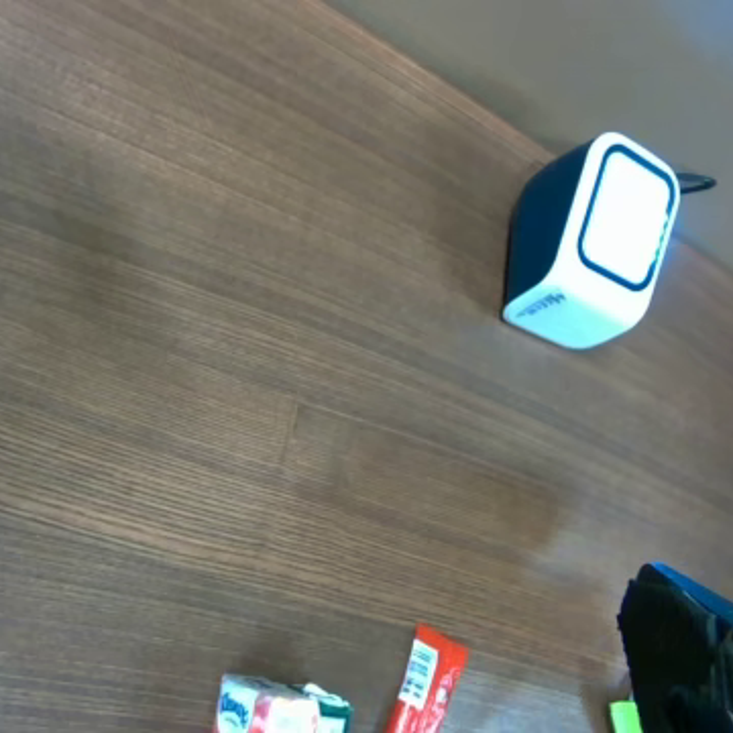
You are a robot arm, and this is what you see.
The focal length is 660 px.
the white label at (x=422, y=664) offset from gripper (L/R) = 2.7 in right
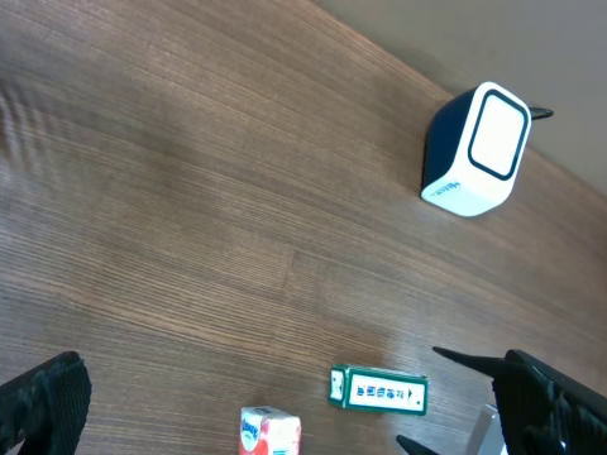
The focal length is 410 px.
the green box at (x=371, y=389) offset from gripper (L/R) = 2.6 in right
